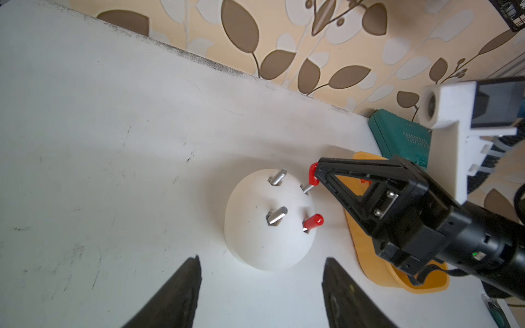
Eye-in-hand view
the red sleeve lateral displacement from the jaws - 6 centimeters right
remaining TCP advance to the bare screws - 8 centimeters
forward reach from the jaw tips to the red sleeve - 12 centimeters
